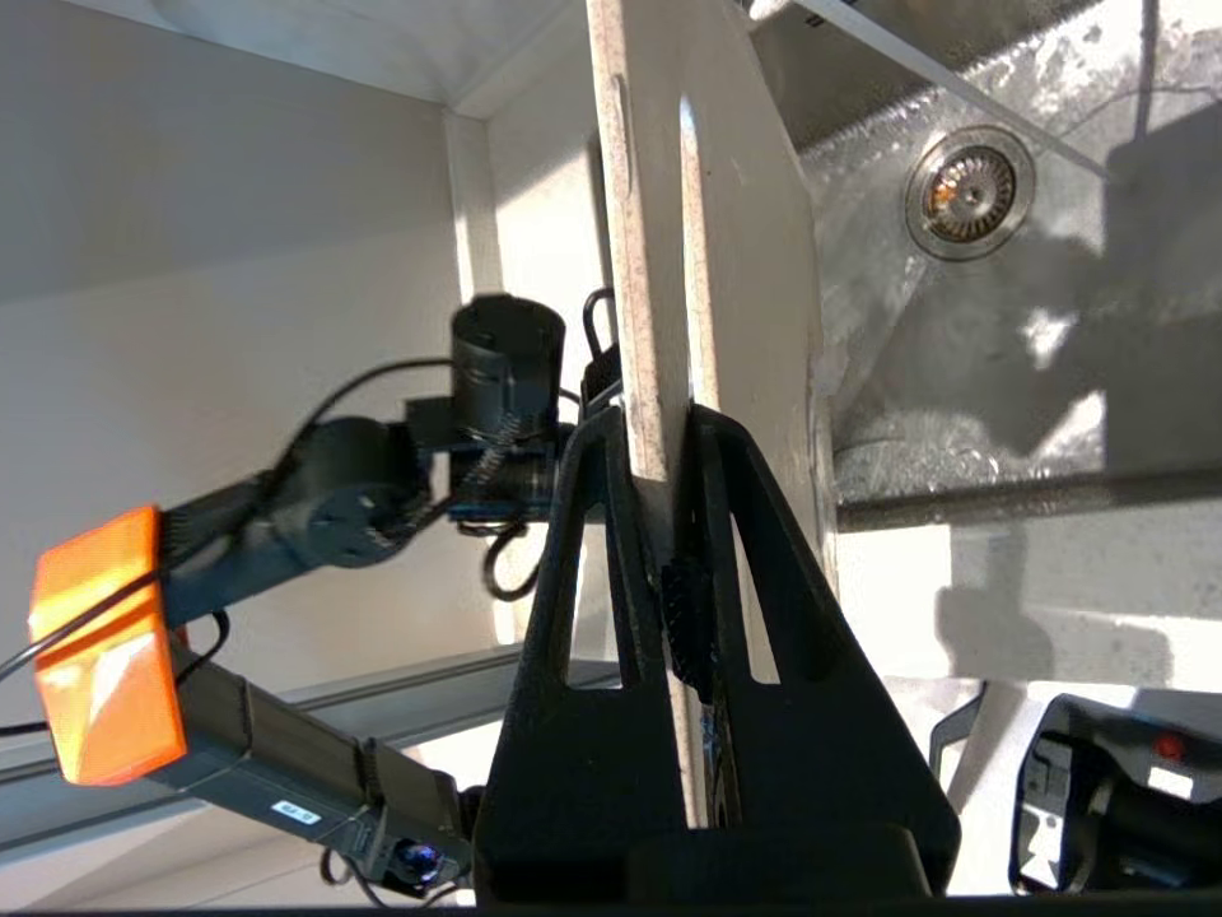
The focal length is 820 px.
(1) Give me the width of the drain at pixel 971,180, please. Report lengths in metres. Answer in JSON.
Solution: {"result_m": 0.114}
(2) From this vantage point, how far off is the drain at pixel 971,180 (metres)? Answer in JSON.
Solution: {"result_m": 0.745}
